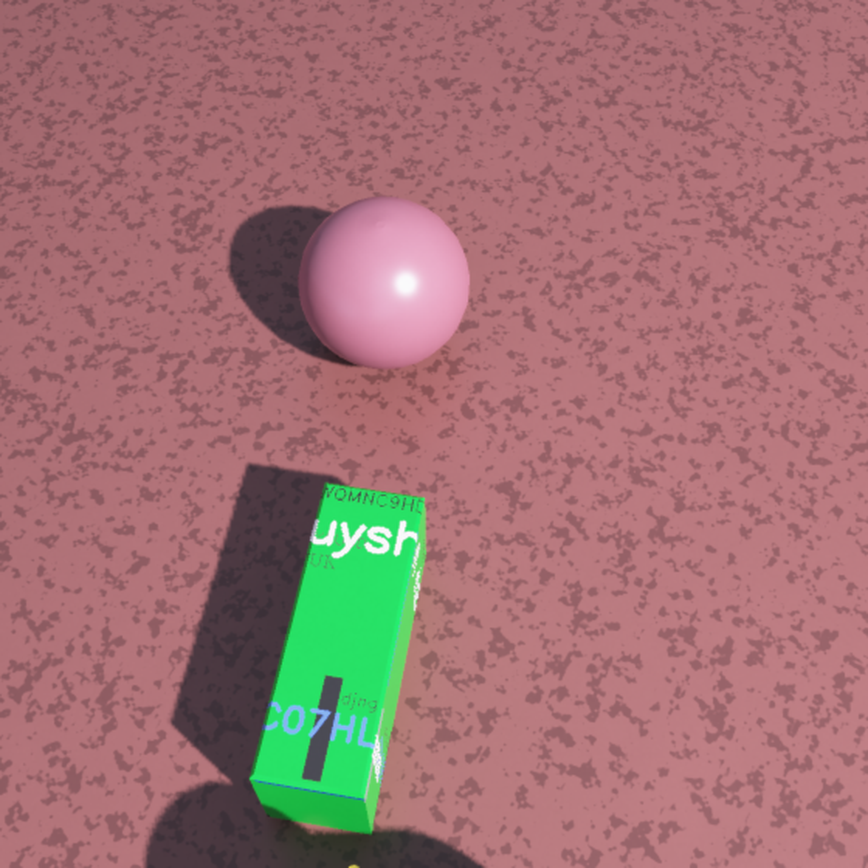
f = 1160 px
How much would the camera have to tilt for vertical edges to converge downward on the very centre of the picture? 32°
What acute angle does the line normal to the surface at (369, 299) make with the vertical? 50°
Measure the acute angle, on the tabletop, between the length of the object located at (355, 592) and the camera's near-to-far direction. 10°
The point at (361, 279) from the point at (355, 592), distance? 76mm
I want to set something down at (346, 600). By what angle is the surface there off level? 0°
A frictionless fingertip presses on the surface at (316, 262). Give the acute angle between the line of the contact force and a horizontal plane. 40°
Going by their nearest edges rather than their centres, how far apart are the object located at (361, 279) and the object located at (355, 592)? 41mm
